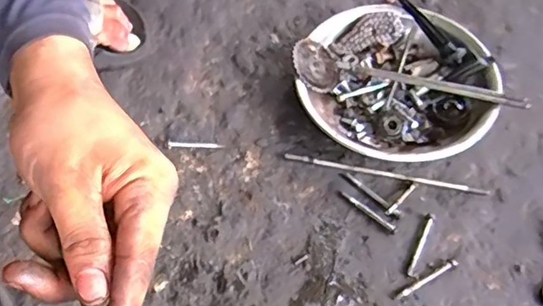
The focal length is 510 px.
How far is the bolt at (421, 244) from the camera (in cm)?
48.6
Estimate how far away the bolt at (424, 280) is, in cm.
46.5
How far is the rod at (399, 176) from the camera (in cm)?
52.4
